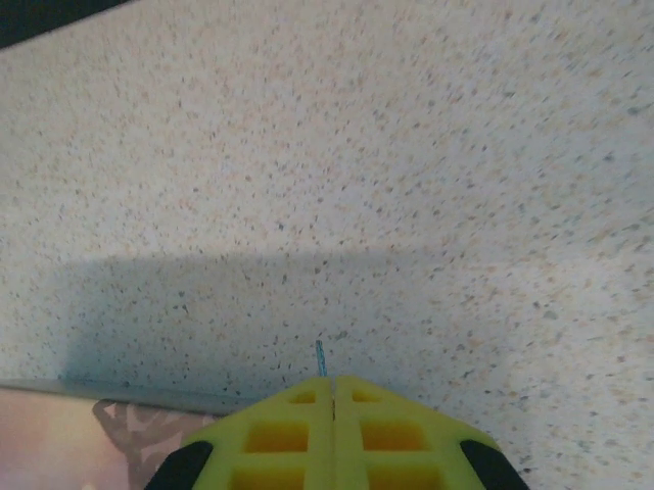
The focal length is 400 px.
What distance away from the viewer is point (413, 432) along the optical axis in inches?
2.79

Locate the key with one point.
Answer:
(320, 357)

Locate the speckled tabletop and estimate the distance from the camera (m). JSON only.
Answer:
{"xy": [409, 153], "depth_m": 0.224}

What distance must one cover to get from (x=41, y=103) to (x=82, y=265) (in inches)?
6.61

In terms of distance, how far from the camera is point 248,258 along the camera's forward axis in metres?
0.24

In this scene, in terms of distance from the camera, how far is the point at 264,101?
0.873 feet

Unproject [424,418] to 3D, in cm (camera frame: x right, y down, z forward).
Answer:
(1.7, 3.0, 7.1)

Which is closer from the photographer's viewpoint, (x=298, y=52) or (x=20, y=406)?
(x=20, y=406)

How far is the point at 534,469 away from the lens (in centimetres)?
17.3

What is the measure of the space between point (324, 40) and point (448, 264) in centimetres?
16.8

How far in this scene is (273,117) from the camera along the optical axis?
261 mm

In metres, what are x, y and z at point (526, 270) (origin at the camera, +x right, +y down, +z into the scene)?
(0.095, 0.010, 0.192)

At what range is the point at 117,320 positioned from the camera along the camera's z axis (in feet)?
0.87

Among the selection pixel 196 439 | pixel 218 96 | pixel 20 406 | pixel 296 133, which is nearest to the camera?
pixel 196 439

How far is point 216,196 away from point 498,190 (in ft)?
0.56

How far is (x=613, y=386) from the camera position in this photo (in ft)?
0.56

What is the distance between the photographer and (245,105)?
270mm

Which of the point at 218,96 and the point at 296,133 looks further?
the point at 218,96

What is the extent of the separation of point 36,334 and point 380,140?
0.912 ft
